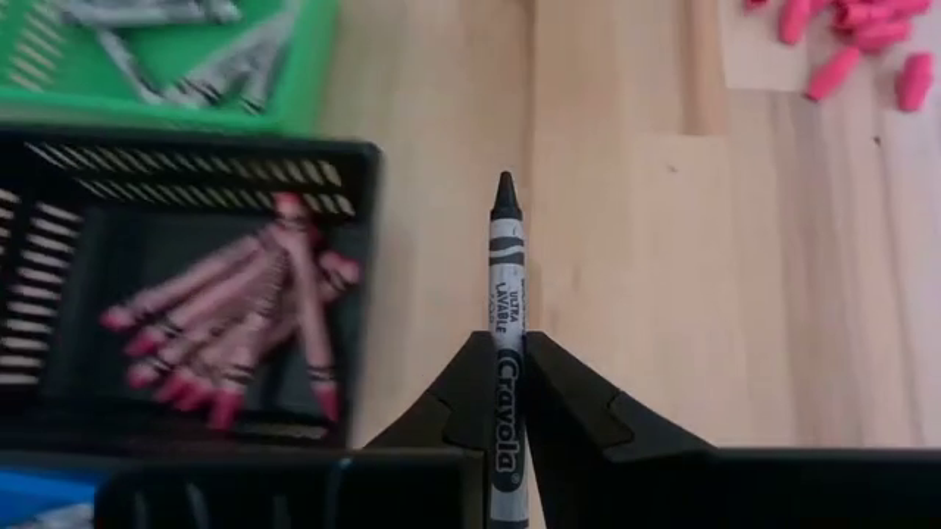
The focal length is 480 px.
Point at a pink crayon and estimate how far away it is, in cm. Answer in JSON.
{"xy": [162, 296], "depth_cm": 19.9}
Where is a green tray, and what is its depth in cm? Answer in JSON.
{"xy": [56, 60], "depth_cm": 22.4}
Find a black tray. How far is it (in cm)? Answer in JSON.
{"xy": [165, 193], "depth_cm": 20.1}
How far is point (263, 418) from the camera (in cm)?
19.2
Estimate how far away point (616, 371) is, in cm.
20.1
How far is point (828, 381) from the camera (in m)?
0.20
